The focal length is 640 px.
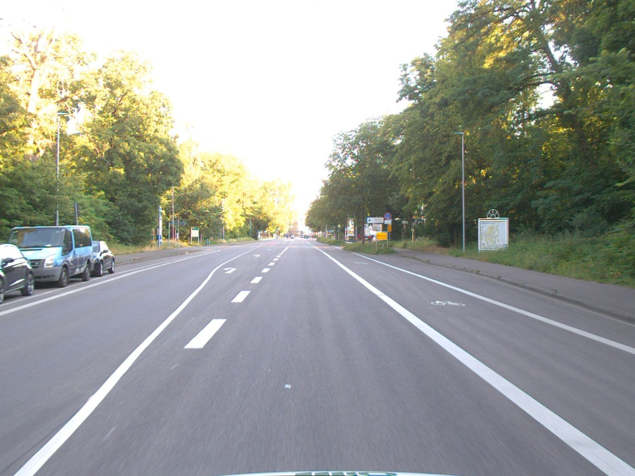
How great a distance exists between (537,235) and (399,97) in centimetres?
2431

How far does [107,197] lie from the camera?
6136 cm

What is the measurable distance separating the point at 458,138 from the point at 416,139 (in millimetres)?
3607

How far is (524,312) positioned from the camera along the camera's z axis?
43.9 feet

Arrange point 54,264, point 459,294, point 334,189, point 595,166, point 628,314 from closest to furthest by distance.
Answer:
1. point 628,314
2. point 459,294
3. point 54,264
4. point 595,166
5. point 334,189

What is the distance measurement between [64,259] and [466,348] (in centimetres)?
1582

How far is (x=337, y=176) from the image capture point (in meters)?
62.2

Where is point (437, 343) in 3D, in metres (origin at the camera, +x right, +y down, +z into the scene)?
(1.72, 1.44, 9.21)

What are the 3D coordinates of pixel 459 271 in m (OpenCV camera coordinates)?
(6.36, 1.43, 28.69)

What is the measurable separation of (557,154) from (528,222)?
5186mm

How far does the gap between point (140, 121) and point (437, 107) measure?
2780 cm

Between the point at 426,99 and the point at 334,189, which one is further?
the point at 334,189

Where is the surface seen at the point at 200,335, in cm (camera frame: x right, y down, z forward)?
(-174, 138, 951)

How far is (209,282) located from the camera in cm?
2030

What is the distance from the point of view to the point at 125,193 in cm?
6083

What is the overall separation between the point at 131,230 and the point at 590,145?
4190 cm

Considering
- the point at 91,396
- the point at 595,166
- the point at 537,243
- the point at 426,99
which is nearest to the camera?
the point at 91,396

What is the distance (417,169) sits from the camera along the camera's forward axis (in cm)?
5208

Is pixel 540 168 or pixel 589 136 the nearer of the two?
pixel 589 136

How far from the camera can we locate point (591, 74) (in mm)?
17450

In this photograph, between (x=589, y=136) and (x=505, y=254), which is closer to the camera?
(x=505, y=254)

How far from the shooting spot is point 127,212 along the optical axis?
63.4m

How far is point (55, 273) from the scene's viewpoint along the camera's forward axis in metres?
20.2
